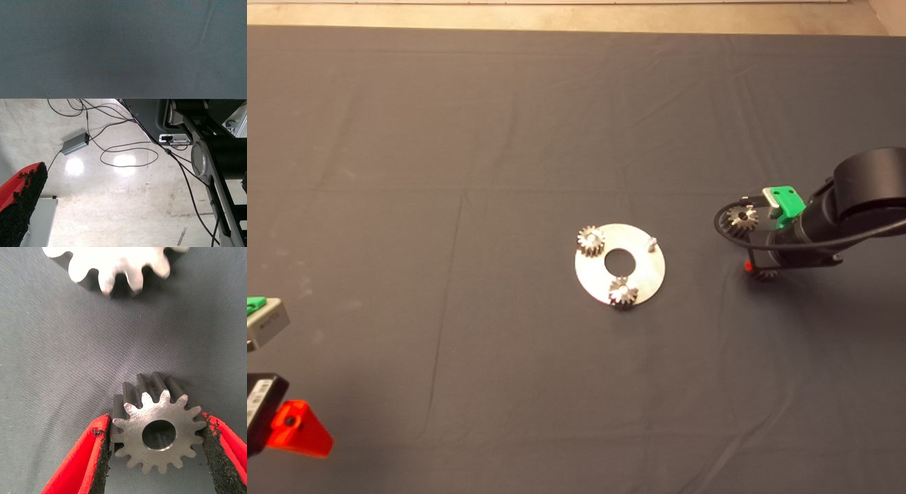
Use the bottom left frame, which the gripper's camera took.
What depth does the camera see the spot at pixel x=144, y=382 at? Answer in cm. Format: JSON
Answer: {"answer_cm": 9.1}
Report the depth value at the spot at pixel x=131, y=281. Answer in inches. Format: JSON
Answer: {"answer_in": 2.5}
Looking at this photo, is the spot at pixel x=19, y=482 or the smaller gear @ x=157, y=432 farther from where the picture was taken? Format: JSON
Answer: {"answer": "spot at pixel x=19, y=482"}
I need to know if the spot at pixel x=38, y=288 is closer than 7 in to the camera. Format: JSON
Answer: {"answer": true}
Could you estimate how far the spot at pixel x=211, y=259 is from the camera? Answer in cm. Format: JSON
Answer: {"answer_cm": 8.8}
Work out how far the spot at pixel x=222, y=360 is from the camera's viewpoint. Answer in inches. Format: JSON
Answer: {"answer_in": 4.0}
